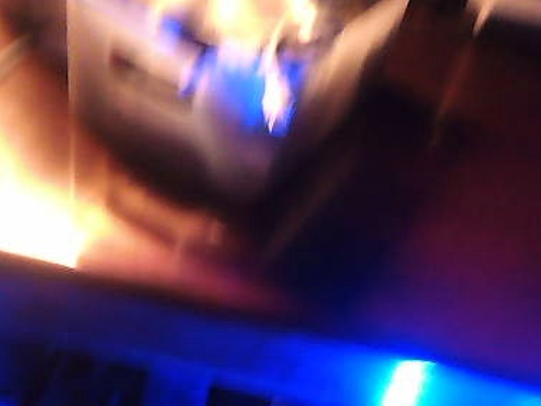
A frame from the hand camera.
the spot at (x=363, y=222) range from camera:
38.5 centimeters
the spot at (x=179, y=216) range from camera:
36.0 centimeters
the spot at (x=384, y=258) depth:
36.5 centimeters
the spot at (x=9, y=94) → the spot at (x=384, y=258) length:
25.6 centimeters
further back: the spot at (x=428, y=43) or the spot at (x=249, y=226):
the spot at (x=428, y=43)
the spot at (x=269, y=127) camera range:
34.9 centimeters
